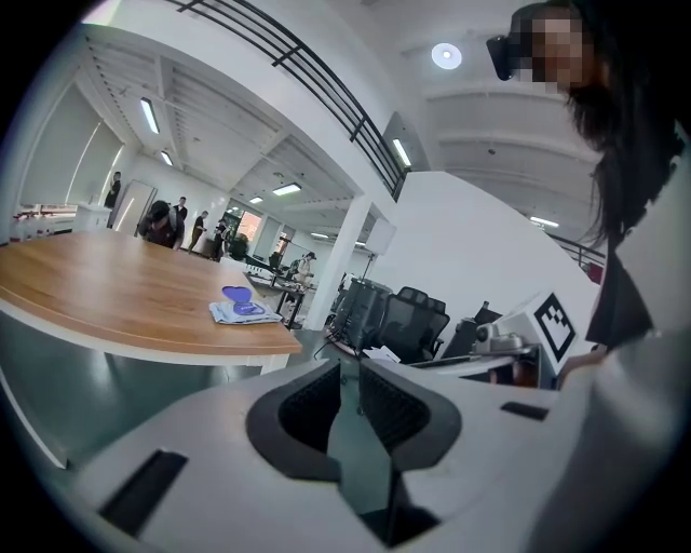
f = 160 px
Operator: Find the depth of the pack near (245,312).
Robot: roughly 43.7cm
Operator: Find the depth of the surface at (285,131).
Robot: roughly 166.2cm
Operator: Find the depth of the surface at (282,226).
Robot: roughly 510.3cm
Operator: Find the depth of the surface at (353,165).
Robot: roughly 210.0cm
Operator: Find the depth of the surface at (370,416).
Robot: roughly 8.2cm
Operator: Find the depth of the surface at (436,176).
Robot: roughly 279.4cm
